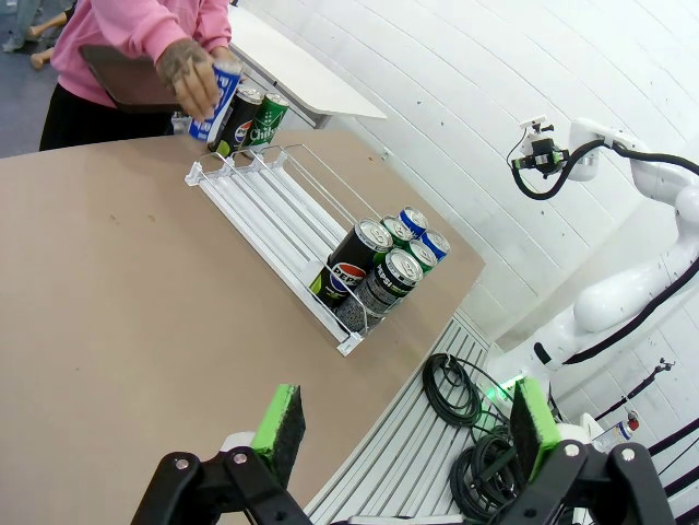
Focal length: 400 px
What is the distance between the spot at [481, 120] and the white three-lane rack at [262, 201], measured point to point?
149.6cm
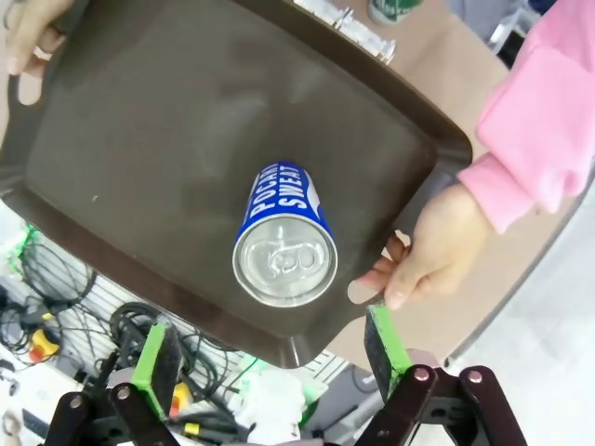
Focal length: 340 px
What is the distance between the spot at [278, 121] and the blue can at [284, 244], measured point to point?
14.5cm
